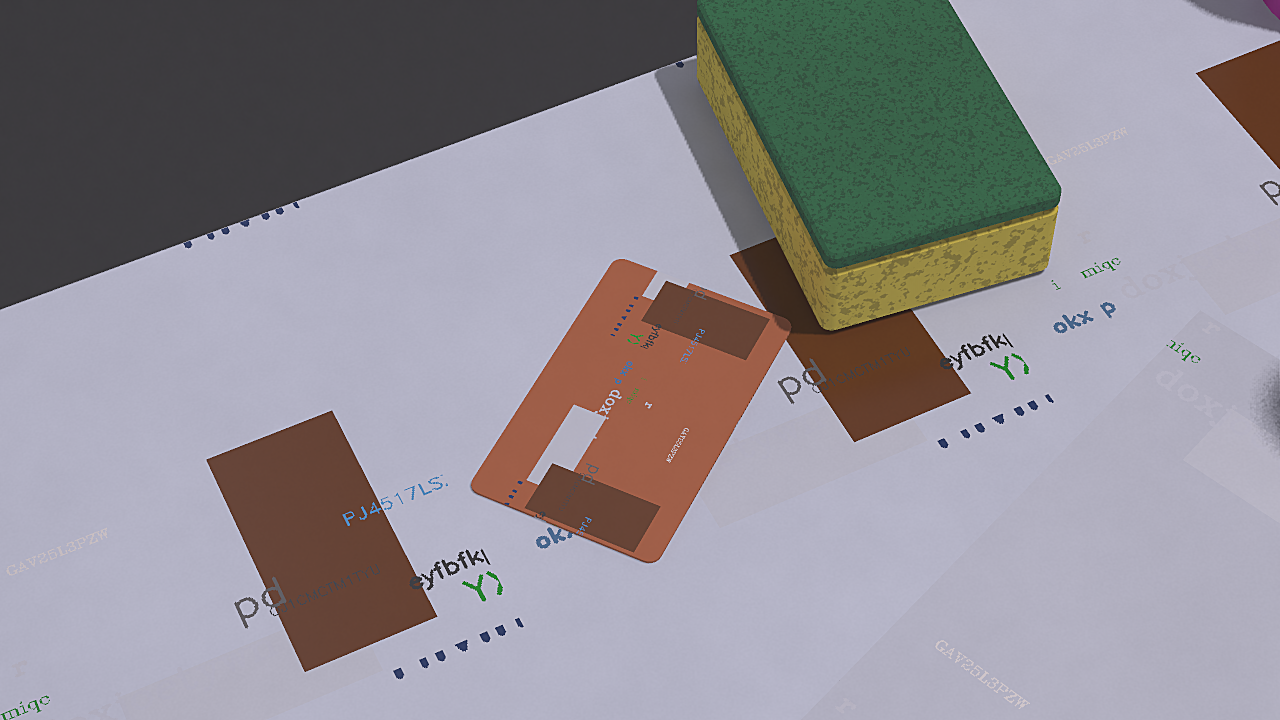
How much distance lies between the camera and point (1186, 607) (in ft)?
1.976

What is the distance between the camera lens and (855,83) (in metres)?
0.667

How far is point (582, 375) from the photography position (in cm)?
64.8

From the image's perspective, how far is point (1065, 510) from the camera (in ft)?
2.035

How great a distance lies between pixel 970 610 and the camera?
0.603 metres

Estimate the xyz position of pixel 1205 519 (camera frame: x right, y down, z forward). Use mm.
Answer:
(143, 40, 618)

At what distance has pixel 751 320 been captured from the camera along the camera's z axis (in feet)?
2.160

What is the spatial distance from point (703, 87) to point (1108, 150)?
0.117 m

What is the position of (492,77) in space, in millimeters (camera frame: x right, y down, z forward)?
(-97, -185, 1600)

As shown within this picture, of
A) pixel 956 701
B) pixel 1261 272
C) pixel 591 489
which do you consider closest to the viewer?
pixel 956 701

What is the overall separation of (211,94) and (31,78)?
122mm

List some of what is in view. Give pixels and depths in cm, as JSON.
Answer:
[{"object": "sponge", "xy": [876, 150], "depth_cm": 65.2}]

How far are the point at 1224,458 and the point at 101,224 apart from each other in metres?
1.030

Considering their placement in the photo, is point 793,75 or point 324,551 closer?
point 324,551

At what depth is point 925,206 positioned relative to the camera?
63.9 cm

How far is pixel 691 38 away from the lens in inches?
63.73

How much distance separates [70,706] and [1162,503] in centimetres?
27.7

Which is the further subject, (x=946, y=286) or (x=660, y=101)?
(x=660, y=101)
